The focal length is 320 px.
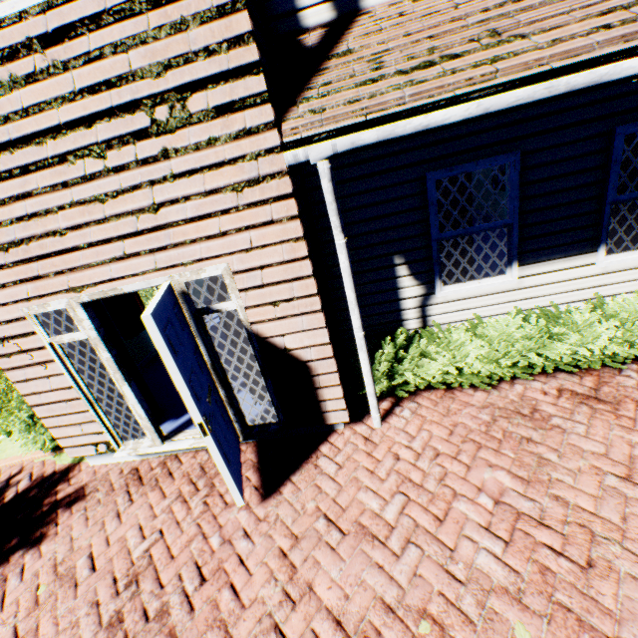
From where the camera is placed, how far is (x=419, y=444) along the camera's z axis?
3.68 meters

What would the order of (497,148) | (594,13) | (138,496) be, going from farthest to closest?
(138,496)
(497,148)
(594,13)

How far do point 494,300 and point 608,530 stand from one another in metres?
2.70

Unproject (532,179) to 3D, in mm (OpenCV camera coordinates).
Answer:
(2508, -1631, 3742)

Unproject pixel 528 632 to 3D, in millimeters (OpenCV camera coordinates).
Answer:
(1398, 2088, 2125)

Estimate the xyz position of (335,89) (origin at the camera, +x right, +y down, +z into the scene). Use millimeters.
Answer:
(142, -1979, 2748)

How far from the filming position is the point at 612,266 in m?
4.11

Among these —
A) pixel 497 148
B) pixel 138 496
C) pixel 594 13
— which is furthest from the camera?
pixel 138 496

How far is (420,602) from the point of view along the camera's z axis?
2406 mm

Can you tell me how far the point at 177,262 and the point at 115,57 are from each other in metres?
1.68

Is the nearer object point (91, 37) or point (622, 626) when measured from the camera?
point (622, 626)

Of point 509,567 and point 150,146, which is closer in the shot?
point 509,567

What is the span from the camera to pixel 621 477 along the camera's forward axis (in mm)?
2836

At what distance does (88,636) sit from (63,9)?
5138 mm

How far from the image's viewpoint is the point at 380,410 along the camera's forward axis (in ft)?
14.2

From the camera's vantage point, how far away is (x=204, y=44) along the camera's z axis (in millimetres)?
2471

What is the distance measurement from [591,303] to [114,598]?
625 cm

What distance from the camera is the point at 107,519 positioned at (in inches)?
152

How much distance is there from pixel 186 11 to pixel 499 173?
1056 centimetres

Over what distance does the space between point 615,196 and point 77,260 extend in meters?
6.05

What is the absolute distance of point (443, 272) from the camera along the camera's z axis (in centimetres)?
466

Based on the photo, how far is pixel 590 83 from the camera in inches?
86.7

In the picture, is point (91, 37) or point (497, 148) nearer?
point (91, 37)
